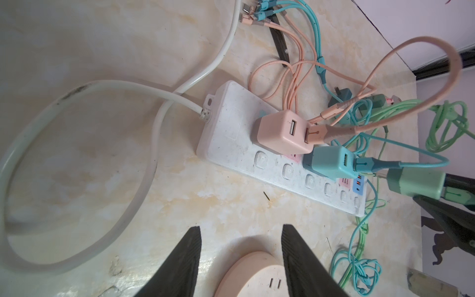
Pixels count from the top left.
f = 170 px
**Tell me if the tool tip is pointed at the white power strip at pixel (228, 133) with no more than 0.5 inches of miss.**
no

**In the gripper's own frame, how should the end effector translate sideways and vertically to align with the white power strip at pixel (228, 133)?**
10 millimeters left, then 25 millimeters up

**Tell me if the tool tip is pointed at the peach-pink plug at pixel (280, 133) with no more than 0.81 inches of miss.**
no

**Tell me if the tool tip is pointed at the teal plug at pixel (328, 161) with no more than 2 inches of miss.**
no

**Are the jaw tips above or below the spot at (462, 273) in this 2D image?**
above

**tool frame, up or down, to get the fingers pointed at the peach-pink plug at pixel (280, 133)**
up

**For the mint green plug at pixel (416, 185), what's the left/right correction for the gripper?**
201 millimeters right

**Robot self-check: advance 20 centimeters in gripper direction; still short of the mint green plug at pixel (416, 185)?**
no

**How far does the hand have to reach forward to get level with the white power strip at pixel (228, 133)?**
80 millimeters

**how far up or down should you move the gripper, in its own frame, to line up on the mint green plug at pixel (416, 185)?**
38 millimeters down

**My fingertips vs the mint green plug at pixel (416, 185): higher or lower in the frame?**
lower

